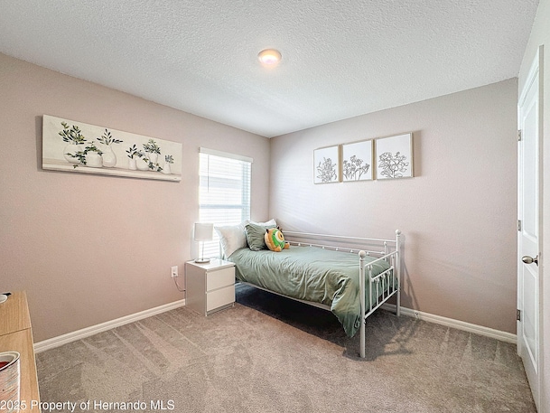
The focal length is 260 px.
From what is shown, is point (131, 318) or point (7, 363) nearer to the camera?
point (7, 363)

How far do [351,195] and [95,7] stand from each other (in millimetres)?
2872

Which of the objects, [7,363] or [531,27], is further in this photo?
[531,27]

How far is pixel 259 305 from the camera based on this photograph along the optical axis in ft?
10.2

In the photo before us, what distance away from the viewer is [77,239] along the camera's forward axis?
2367mm

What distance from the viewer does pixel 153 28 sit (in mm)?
1720

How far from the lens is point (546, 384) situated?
1.30 metres

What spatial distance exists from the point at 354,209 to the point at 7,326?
307 cm

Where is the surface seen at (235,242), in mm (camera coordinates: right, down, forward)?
(-509, 465, 3352)

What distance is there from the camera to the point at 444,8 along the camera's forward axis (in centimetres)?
151

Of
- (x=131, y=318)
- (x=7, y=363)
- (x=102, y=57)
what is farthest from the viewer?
(x=131, y=318)

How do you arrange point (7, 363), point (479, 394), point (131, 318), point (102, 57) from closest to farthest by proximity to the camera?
1. point (7, 363)
2. point (479, 394)
3. point (102, 57)
4. point (131, 318)

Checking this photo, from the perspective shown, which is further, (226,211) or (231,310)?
(226,211)

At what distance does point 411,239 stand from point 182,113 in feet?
9.87

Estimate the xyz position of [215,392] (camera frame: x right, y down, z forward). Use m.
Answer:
(-0.38, 1.19, 1.67)

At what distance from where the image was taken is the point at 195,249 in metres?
3.26

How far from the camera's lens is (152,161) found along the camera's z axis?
9.30ft

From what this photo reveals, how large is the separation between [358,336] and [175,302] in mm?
2055

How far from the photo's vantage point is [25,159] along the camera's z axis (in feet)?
6.96

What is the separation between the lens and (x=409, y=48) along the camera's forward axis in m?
1.88

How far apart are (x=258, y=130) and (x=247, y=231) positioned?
5.13ft

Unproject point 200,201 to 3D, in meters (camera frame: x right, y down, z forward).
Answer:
(-0.95, -0.07, 3.35)

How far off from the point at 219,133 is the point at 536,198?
10.5 ft
